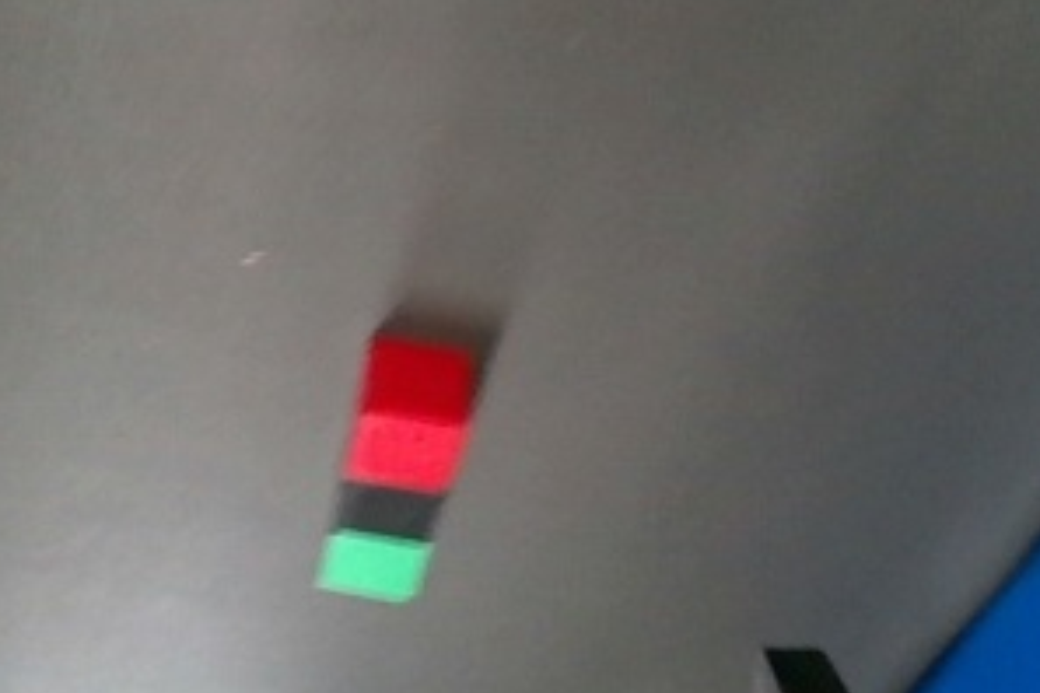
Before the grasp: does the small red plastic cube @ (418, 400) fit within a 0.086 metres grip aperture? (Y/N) Y
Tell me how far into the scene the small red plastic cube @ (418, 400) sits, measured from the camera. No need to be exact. The depth is 45 centimetres.
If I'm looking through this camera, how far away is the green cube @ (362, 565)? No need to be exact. I'd estimate 51 centimetres.
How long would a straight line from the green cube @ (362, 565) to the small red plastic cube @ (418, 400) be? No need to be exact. It's about 10 centimetres.
